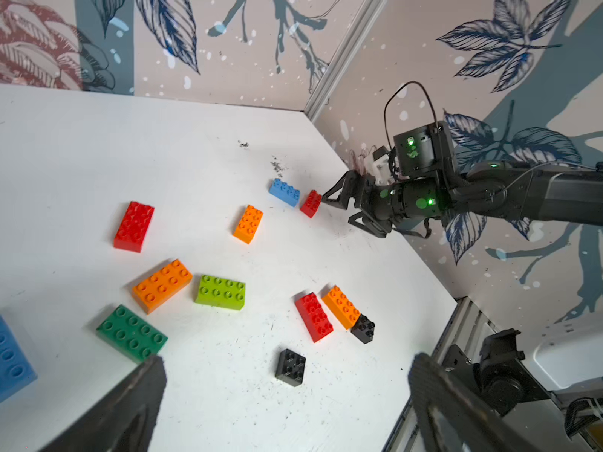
Input: what is distance of point <256, 317> to the camera
[millimetres] Answer in JSON.
Output: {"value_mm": 369}
Input: Give me the direct distance from point <482, 156> to point <103, 152>. [millimetres] Answer in JSON.
Output: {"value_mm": 773}
Input: how far away is point <438, 206> from the camera in this shot
[millimetres] Answer in JSON.
Output: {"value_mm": 368}
Input: Tell me the distance between point <174, 103> and point <338, 134>. [millimetres] Answer in JSON.
Output: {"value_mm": 528}
Input: How far back from the lens is point <174, 103> in millimetres? Answer in JSON.
Output: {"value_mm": 539}
Input: what is distance between point <167, 191> and point <438, 206>
[millimetres] Answer in JSON.
Output: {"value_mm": 416}
Input: Checking: how far is point <103, 152> from my camera right now in millimetres? Answer in JSON.
Output: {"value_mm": 382}
Input: So which is further, point <167, 191> or point <482, 156>? Answer in JSON.
Output: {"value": "point <482, 156>"}
